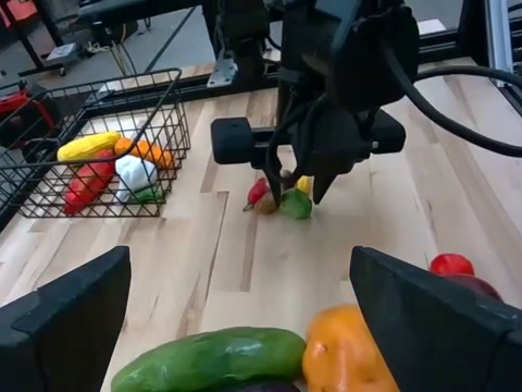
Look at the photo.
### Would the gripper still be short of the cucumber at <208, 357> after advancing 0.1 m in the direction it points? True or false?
True.

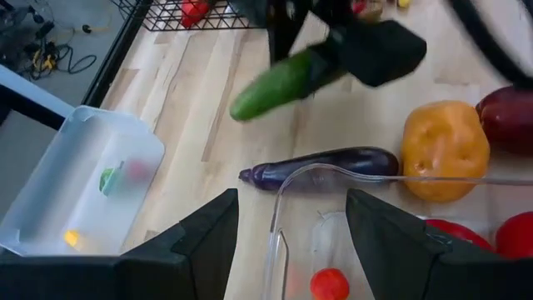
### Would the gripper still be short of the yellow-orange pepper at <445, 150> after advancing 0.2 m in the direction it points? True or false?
False.

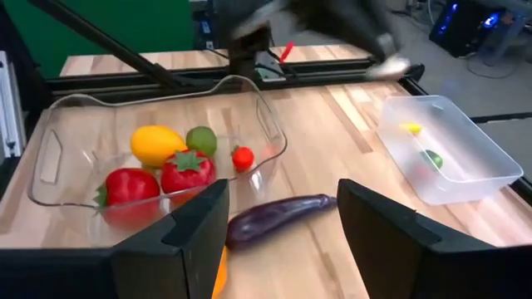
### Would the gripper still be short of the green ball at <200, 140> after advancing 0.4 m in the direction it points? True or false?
False.

